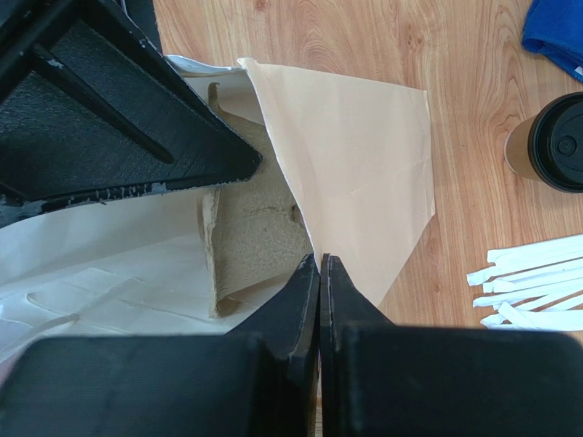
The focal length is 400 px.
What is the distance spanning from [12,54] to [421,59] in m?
0.408

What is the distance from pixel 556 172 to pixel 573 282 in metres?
0.172

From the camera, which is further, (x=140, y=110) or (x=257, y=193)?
(x=257, y=193)

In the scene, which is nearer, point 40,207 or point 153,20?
point 40,207

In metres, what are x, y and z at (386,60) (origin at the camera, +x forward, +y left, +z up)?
(0.427, -0.105, 0.174)

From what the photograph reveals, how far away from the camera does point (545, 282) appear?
0.430m

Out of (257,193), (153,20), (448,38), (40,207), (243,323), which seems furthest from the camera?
(153,20)

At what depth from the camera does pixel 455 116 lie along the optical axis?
1.399ft

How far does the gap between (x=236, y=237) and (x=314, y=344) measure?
107mm

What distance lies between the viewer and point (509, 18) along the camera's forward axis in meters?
0.410

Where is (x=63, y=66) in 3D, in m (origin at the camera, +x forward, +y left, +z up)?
(0.111, 0.061, 0.041)

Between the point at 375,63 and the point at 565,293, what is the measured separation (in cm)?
33.9

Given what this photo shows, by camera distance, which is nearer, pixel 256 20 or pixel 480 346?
pixel 480 346

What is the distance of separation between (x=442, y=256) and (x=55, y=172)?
1.345 ft

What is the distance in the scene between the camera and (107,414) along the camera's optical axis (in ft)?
0.104

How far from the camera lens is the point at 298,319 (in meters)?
0.086

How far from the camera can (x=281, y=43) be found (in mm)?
435

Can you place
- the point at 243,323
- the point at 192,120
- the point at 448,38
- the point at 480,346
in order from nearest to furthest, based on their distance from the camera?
the point at 480,346 → the point at 243,323 → the point at 192,120 → the point at 448,38

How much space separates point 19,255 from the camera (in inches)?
10.89

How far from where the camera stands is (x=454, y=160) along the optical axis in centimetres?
43.2

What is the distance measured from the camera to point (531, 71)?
414 millimetres

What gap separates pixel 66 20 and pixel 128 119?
3.0 cm

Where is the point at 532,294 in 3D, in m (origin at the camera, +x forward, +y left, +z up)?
(0.433, -0.275, -0.087)
